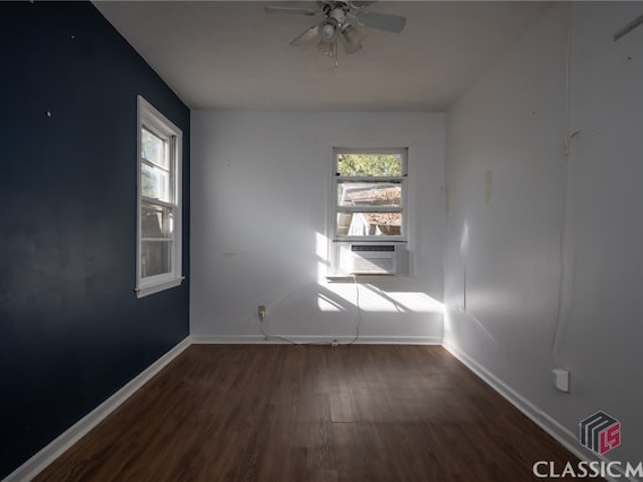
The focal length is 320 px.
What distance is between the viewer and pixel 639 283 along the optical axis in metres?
1.45

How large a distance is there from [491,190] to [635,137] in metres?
1.18

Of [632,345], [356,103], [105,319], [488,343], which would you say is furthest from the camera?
[356,103]

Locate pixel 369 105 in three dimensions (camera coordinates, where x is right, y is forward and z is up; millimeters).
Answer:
(502, 3423, 1425)

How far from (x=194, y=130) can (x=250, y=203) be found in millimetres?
1014

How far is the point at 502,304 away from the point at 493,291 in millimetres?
154

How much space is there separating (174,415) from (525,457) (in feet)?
6.67

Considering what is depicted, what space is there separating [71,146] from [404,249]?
3028mm

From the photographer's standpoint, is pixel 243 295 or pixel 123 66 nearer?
pixel 123 66

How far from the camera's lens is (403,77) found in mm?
2837

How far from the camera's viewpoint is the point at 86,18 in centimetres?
186

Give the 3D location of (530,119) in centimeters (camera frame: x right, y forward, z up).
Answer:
(138, 219, 81)

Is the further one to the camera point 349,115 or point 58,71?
point 349,115

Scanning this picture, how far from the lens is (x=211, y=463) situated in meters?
1.62

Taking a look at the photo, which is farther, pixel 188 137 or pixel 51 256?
pixel 188 137

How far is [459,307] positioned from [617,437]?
1696 millimetres

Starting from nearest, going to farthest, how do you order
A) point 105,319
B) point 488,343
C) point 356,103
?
point 105,319 → point 488,343 → point 356,103

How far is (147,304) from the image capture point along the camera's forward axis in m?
2.58

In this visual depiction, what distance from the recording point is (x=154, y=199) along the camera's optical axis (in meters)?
2.77

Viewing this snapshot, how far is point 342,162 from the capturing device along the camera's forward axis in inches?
145

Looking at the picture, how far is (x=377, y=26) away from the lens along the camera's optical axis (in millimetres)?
1867

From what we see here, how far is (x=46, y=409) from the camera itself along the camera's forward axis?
1594mm

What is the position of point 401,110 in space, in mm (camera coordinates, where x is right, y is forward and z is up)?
(869, 3568, 1431)
